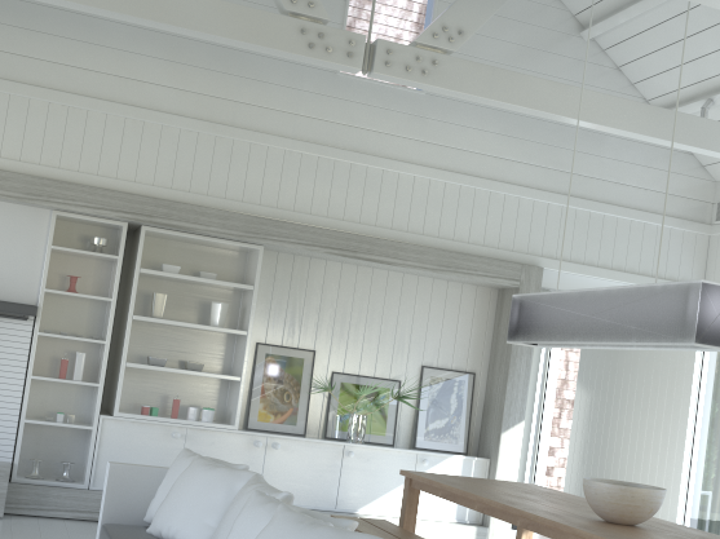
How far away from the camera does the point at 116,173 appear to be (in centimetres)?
862

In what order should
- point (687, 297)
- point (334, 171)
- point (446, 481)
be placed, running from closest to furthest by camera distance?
point (687, 297), point (446, 481), point (334, 171)

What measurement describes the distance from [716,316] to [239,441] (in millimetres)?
4896

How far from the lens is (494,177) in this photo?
9520 millimetres

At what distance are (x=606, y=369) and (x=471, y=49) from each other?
381 cm

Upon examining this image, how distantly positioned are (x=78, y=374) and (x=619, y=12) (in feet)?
16.7

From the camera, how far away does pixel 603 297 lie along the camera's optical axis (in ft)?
18.1

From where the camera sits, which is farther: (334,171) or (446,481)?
(334,171)

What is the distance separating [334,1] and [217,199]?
186cm

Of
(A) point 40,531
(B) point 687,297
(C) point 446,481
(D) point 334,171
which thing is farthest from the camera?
(D) point 334,171

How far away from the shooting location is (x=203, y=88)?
884 centimetres

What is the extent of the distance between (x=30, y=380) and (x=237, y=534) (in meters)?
4.06

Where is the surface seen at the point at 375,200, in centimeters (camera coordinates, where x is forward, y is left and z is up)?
(920, -13, 55)

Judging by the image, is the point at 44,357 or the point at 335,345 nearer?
the point at 44,357

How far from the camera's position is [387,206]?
9.23 m

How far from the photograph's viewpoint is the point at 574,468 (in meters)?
11.8

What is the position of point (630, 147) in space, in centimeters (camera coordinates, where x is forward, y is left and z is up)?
(992, -237, 106)

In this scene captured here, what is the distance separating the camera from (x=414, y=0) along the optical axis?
13111 millimetres

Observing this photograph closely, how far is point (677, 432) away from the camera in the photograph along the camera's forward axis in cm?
1009

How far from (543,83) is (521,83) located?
15 centimetres

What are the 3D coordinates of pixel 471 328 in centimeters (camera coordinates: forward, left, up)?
(976, -96, -51)

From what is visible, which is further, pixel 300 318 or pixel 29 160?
pixel 300 318

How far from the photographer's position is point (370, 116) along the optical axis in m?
9.22
